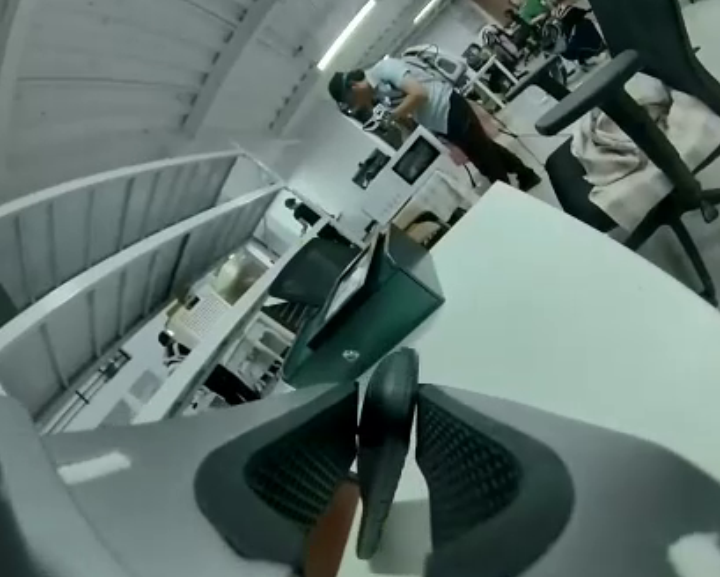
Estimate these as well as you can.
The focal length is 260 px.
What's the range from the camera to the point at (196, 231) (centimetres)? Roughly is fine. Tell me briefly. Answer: The range from the camera to the point at (196, 231) is 115 centimetres.
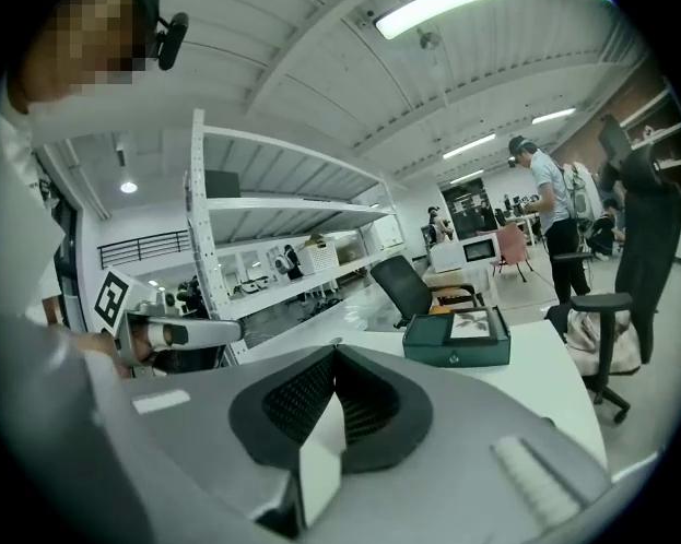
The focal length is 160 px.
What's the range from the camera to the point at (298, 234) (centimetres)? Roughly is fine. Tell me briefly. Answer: The range from the camera to the point at (298, 234) is 151 centimetres.
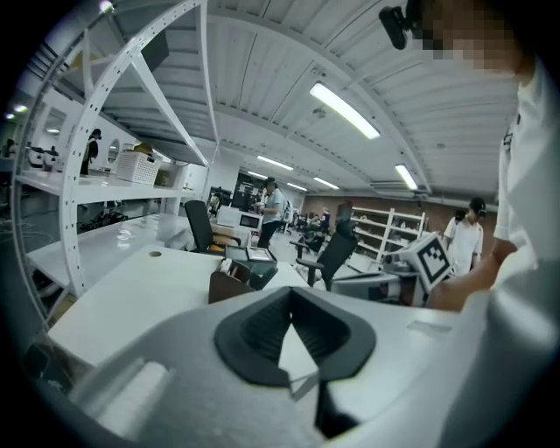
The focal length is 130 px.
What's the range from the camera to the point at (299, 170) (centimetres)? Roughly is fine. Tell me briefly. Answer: The range from the camera to the point at (299, 170) is 469 centimetres.
